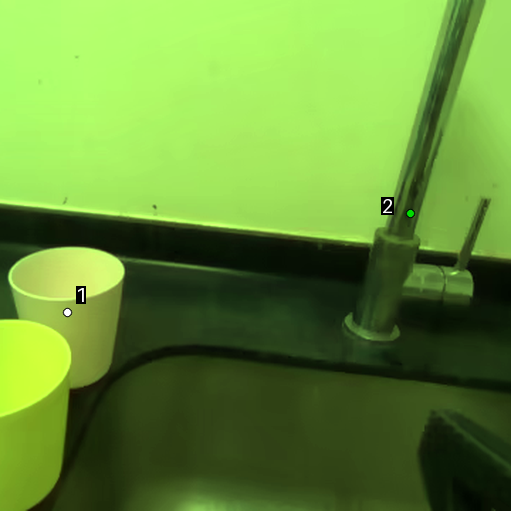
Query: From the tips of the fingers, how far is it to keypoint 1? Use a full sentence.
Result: From the fingertips, the distance to keypoint 1 comes to 20.6 cm.
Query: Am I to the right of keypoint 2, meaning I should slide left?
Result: no
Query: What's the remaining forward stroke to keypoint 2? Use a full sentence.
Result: Ignoring sideways offset, keypoint 2 is ahead of the fingertips along the gripper's pointing direction by 28.8 cm.
